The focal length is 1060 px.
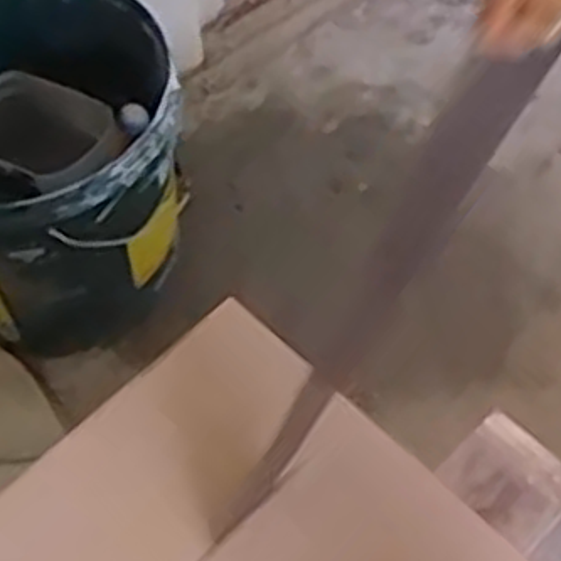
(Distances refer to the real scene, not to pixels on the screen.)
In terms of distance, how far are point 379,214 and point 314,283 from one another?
0.393 feet

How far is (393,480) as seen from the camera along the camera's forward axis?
1.559ft

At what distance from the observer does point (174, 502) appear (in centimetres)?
46.6

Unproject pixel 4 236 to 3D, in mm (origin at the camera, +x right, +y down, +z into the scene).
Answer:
(-243, -40, 955)

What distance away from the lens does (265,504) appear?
18.37 inches

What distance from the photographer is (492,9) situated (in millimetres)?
353

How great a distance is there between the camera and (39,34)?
1.127 meters

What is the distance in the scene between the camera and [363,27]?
1448 mm

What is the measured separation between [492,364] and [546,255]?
0.154 meters

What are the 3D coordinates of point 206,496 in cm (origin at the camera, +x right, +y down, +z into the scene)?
(-3.1, 9.0, 46.8)

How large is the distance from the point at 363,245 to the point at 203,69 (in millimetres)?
349

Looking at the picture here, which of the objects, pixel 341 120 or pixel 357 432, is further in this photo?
pixel 341 120

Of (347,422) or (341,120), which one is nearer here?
(347,422)

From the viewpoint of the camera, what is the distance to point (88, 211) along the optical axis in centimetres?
95.8

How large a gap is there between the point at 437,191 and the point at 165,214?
1.184 feet

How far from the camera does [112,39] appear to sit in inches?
45.49

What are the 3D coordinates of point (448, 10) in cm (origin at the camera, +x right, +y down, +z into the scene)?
(23.4, -37.2, 143.4)

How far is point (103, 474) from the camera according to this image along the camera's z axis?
471 mm

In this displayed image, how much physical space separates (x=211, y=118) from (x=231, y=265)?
226 millimetres

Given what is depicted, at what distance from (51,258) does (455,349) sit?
46.4 centimetres
